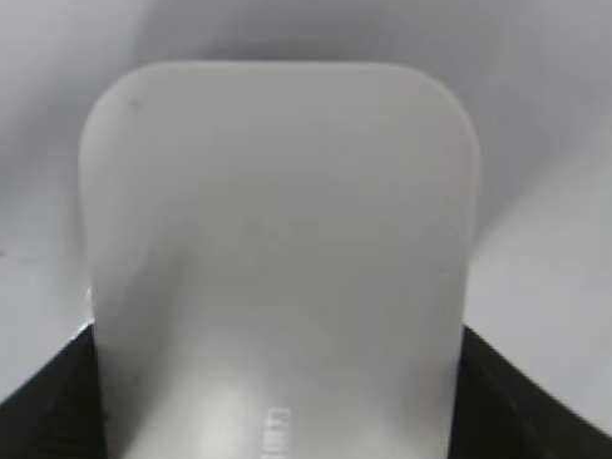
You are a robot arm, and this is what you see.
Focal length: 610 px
- Say whether the spot at x=49, y=325 sits closer to the lens than the spot at x=415, y=455 does. (Y/N)
- N
- For this image, determine the depth of the eraser at x=279, y=269.
- 3.8 inches
- hey which is further back, the spot at x=196, y=439 or the spot at x=242, y=10
- The spot at x=242, y=10
- Taking depth into account, what's the distance between the spot at x=163, y=124 and the eraser at x=279, y=269?
- 1.1 inches
- Is the spot at x=529, y=108 less than 8 inches out from the lens? (Y/N)
- Y
